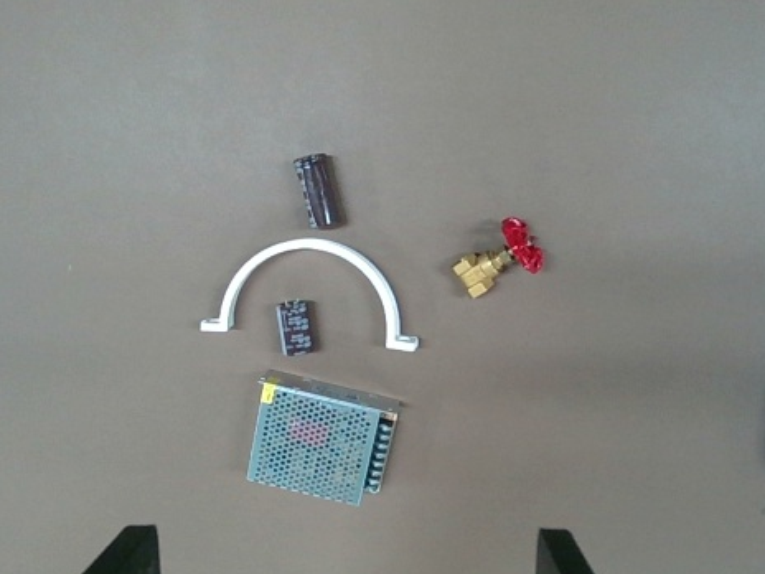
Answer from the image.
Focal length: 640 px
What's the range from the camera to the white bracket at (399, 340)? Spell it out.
Fifty-eight centimetres.

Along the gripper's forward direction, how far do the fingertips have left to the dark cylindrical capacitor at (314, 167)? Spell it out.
Forty centimetres.

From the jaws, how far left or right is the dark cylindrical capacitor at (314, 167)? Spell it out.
Left by five centimetres.

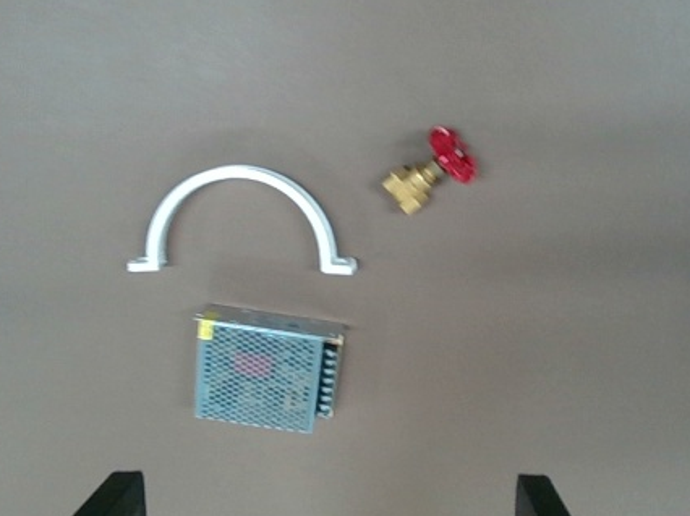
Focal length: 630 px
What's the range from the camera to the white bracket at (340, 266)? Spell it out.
Fifty-five centimetres.

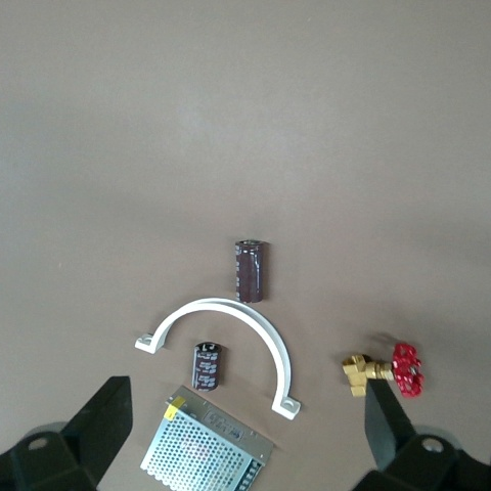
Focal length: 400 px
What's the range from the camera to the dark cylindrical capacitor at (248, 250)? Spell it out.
Forty centimetres.

